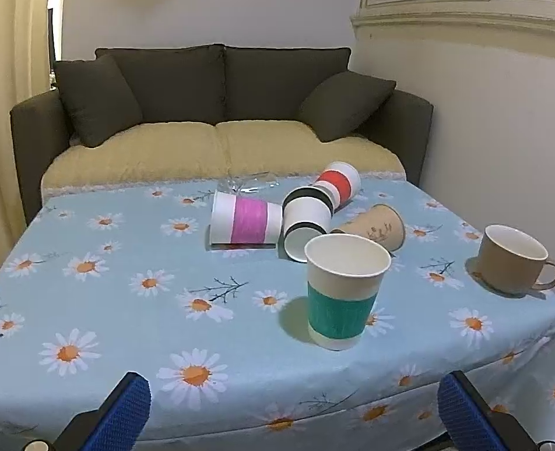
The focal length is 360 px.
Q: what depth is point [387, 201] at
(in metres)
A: 0.685 metres
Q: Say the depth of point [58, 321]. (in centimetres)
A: 32.5 centimetres
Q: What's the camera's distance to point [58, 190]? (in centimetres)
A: 89.3 centimetres
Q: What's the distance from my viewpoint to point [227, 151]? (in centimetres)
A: 106.2 centimetres
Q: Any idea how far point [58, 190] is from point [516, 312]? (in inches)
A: 42.8 inches
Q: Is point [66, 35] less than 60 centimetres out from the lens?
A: No
